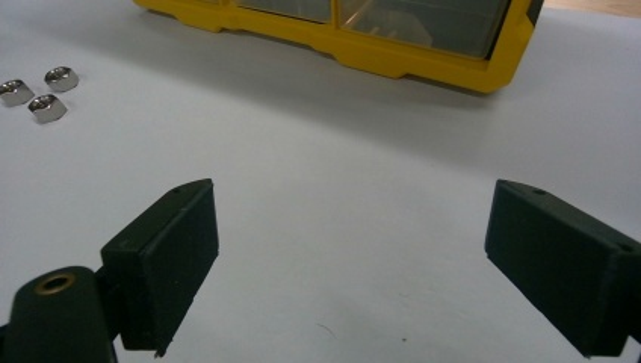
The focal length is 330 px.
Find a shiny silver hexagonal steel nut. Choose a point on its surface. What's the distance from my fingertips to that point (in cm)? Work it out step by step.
Where the fingertips would meet: pixel (345, 200), depth ≈ 11.2 cm
Shiny silver hexagonal steel nut: pixel (61, 77), depth ≈ 28.2 cm
Ahead = object depth - fingertip depth = 28.2 - 11.2 = 17.0 cm
Right of the fingertips ≈ -23.3 cm
Down from the fingertips ≈ -9.6 cm
Straight-line distance = √(ahead² + right² + down²) = √(17.0² + (-23.3)² + (-9.6)²) = 30.4 cm
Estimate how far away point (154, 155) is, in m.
0.23
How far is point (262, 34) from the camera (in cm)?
32.2
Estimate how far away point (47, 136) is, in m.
0.25
